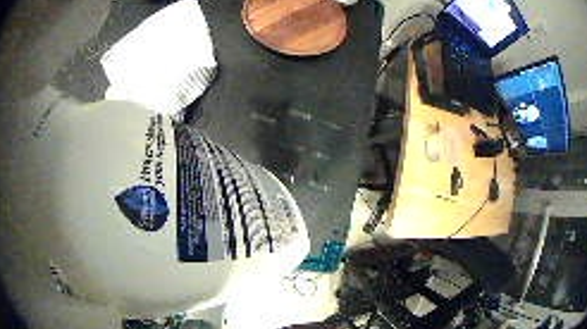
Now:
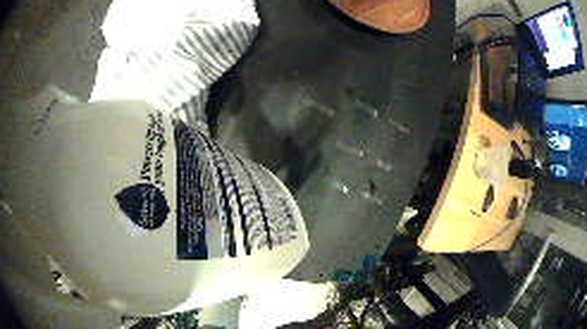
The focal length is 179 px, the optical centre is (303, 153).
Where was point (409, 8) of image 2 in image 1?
[328, 32]
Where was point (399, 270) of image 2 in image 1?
[398, 278]
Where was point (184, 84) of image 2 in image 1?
[169, 109]
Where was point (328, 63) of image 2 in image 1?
[269, 88]
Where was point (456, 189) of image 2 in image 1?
[411, 176]
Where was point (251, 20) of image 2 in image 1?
[211, 64]
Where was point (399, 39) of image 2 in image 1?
[324, 58]
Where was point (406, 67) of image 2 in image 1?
[335, 81]
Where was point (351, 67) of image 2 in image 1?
[288, 88]
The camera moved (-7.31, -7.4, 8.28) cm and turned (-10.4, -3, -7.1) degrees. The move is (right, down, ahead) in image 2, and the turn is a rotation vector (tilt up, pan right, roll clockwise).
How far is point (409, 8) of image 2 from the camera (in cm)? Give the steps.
In image 1: (328, 32)
Lens distortion: too large to triangulate
Depth by eye: about 23.9 cm
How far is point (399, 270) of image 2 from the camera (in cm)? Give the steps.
In image 1: (398, 278)
Lens distortion: too large to triangulate
Depth by eye: about 111.2 cm
